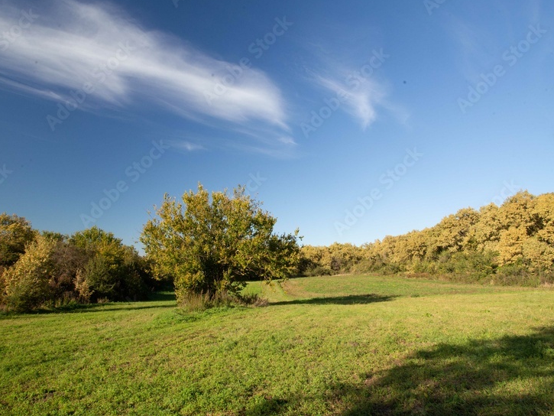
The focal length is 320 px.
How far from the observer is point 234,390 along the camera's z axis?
6.48 metres

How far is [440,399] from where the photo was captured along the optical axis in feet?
18.8

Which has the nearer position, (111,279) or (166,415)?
(166,415)

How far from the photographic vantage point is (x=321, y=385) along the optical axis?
6.64m

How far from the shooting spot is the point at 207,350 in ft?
31.4

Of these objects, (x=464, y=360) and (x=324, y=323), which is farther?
(x=324, y=323)

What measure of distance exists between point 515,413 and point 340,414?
2935 millimetres

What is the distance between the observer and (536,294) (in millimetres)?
22673

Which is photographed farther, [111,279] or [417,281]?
[417,281]

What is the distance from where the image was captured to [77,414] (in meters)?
5.70

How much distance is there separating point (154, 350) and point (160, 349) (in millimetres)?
160

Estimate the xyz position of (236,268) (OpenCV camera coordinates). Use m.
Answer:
(-2.56, 3.94, 20.49)

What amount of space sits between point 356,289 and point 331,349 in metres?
32.7

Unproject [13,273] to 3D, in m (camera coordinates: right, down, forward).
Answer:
(-17.75, 4.49, 22.17)

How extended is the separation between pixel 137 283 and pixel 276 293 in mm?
17690

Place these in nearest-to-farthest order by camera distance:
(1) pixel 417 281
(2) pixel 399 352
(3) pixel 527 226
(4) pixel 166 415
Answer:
1. (4) pixel 166 415
2. (2) pixel 399 352
3. (3) pixel 527 226
4. (1) pixel 417 281

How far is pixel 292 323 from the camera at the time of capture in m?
13.7

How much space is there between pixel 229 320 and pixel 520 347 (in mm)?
11189

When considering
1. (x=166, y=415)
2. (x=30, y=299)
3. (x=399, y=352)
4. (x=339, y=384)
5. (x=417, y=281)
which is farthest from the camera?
(x=417, y=281)

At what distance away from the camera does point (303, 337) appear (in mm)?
10885

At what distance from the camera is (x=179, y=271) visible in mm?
18695

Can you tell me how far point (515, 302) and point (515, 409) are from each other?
1719cm

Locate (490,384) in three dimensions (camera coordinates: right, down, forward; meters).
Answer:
(4.46, 3.69, 6.28)
